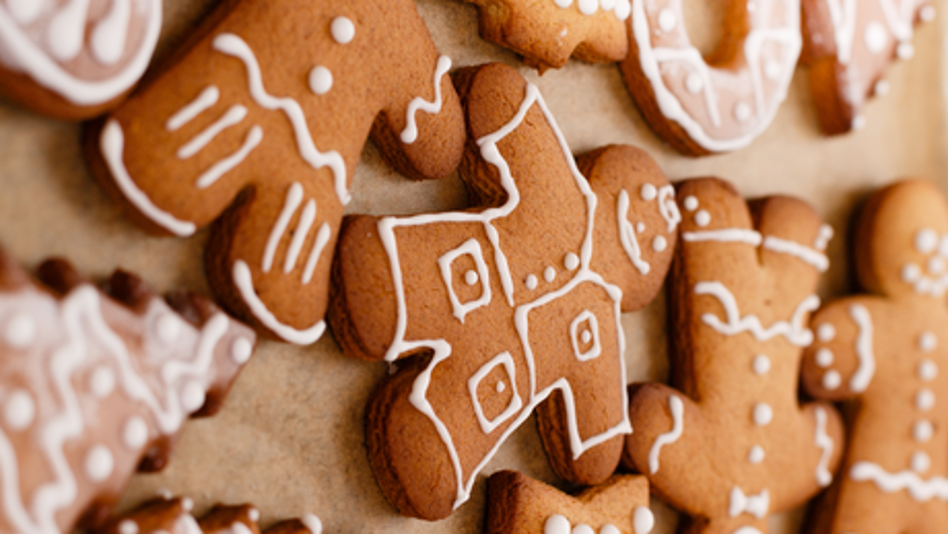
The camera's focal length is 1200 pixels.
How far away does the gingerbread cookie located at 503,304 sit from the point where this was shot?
28.5cm
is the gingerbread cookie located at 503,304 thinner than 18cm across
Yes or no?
yes
